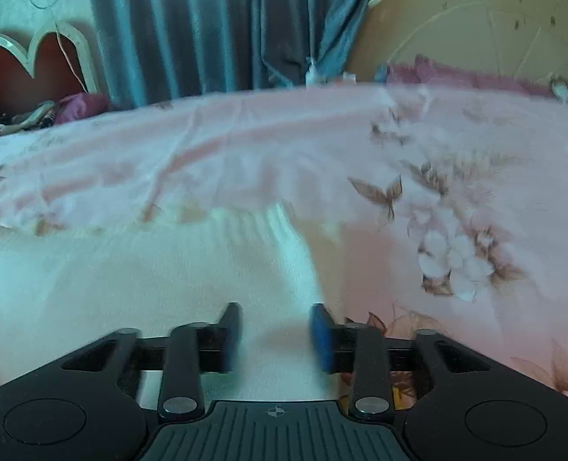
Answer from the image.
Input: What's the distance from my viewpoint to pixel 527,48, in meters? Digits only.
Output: 1.143
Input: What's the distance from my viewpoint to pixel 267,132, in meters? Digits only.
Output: 0.340
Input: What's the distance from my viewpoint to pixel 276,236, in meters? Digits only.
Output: 0.214
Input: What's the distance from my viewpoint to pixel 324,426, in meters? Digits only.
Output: 0.053
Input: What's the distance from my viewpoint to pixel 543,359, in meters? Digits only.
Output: 0.145
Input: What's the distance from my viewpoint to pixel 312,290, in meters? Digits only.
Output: 0.165
